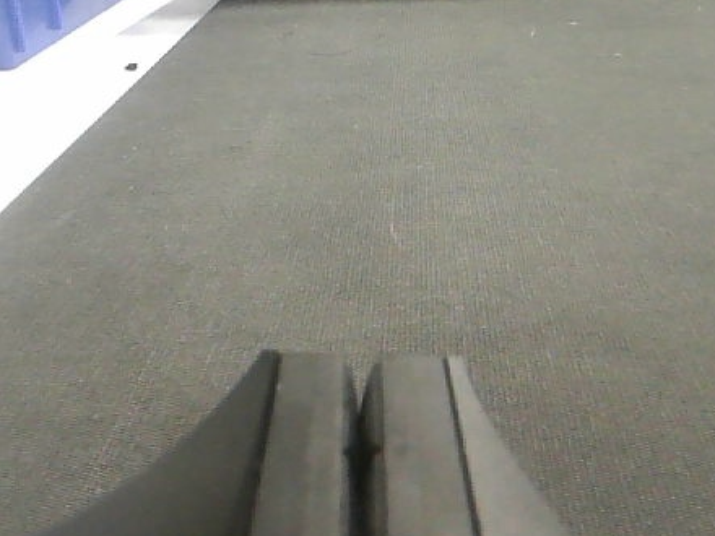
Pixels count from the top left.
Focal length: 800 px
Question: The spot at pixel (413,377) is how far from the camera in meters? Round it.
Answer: From the look of it, the spot at pixel (413,377) is 0.11 m from the camera.

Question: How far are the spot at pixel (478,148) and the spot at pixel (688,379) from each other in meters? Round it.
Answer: The spot at pixel (478,148) and the spot at pixel (688,379) are 0.26 m apart.

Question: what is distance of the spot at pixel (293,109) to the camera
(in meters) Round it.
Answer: From the viewpoint of this photo, the spot at pixel (293,109) is 0.64 m away.

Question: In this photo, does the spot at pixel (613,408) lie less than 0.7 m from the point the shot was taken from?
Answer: Yep

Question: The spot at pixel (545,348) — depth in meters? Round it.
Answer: From the look of it, the spot at pixel (545,348) is 0.34 m from the camera.

